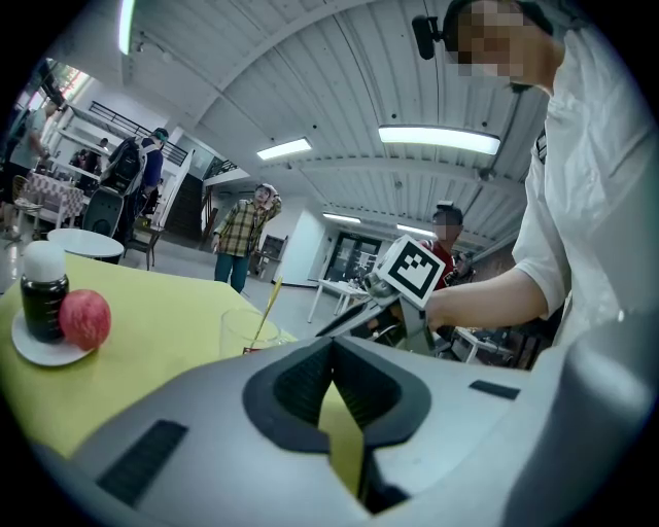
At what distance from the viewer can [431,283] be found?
0.529ft

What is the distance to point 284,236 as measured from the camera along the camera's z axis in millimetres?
3591

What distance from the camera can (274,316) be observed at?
6.760 ft

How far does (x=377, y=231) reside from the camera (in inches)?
155.51

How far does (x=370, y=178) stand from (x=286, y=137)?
1.462 m

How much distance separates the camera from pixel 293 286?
3.904 m

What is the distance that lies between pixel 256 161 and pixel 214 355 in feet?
12.415

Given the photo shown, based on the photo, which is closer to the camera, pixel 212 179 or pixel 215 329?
pixel 215 329

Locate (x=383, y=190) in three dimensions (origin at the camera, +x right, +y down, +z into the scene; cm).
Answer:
(94.3, -126.5, 253.2)

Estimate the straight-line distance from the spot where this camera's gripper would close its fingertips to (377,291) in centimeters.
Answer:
9.7

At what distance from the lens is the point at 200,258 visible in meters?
2.873

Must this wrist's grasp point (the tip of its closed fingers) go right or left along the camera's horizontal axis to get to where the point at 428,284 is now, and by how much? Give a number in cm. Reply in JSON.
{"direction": "right", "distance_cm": 10.6}

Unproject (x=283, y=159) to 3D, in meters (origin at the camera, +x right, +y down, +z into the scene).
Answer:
(-0.866, -1.924, 2.518)

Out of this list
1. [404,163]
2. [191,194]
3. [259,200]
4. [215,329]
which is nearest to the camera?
[215,329]

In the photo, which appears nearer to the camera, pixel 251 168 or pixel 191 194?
pixel 251 168

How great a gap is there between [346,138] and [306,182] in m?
1.482

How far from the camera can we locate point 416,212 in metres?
2.782

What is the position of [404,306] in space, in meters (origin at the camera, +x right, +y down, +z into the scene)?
(0.082, 0.049, 0.159)

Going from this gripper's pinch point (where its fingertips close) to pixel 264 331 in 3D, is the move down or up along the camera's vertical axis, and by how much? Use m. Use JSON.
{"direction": "down", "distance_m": 0.035}

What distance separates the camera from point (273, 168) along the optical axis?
279.4 centimetres

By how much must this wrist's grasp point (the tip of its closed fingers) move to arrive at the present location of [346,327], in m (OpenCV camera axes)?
(0.012, 0.027, 0.071)

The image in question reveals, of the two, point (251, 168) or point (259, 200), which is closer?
point (259, 200)

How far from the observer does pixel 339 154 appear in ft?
6.655

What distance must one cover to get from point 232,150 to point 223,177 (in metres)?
1.587

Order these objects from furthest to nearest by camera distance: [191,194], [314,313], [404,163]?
[191,194], [314,313], [404,163]

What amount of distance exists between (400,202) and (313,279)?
2867mm

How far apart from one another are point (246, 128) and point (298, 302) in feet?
10.486
